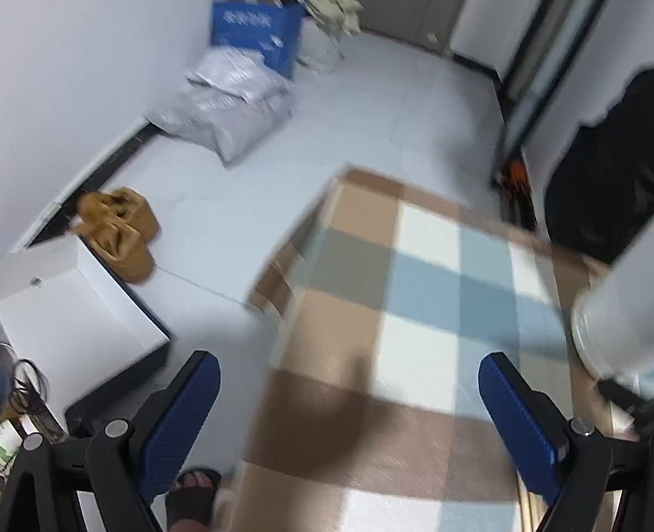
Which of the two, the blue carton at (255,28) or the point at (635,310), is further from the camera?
The blue carton.
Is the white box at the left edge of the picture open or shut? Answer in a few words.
It is open
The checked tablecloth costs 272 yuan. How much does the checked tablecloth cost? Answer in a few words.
272 yuan
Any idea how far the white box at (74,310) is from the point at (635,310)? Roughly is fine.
0.89 metres.
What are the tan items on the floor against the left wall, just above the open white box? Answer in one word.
Shoes
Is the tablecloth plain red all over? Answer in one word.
No
